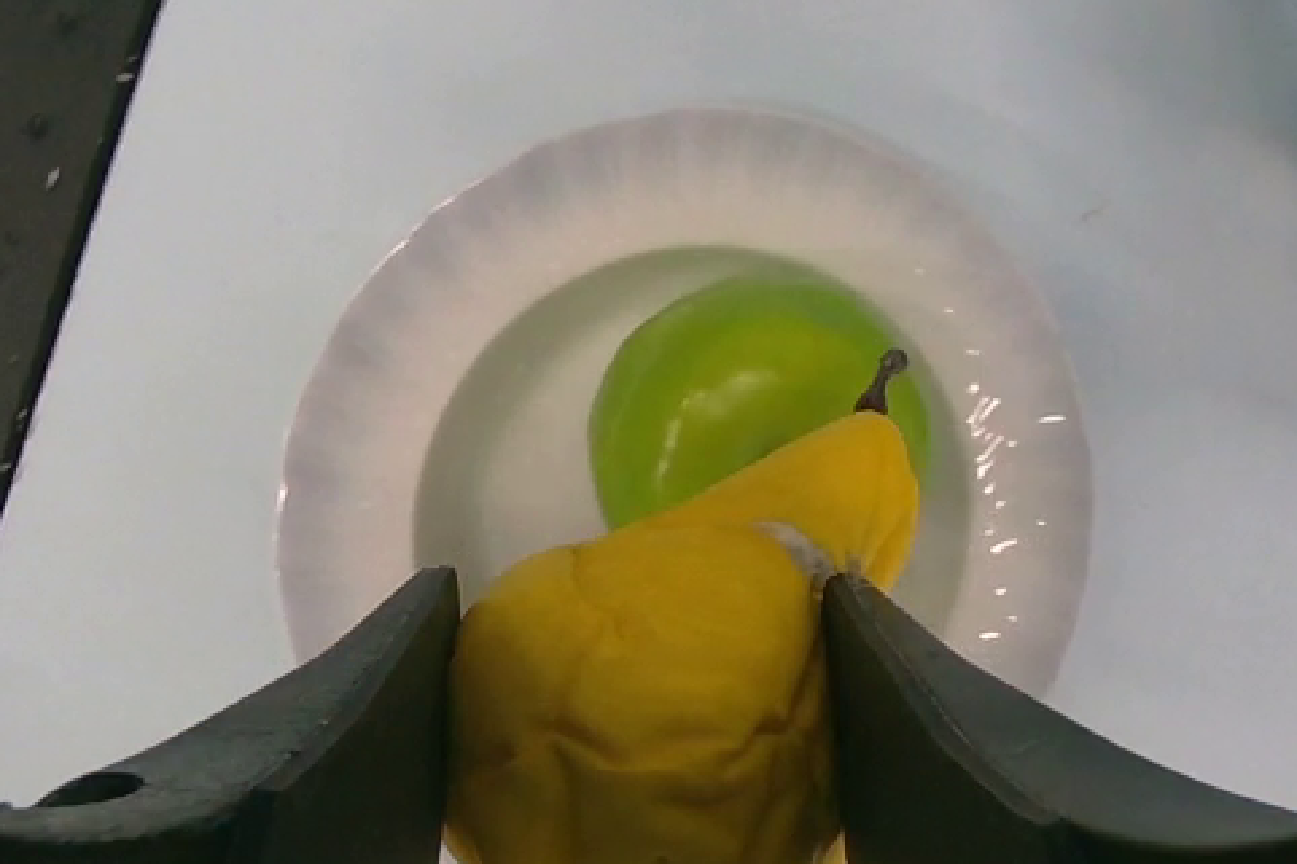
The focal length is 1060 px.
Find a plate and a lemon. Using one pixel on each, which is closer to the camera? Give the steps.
Plate: at (359, 442), depth ≈ 24.6 cm
Lemon: at (641, 779), depth ≈ 11.7 cm
Compare the depths: 11.7 < 24.6
Closer to the camera: lemon
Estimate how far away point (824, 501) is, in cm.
15.8
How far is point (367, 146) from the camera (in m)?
0.267
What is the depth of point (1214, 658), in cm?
33.7
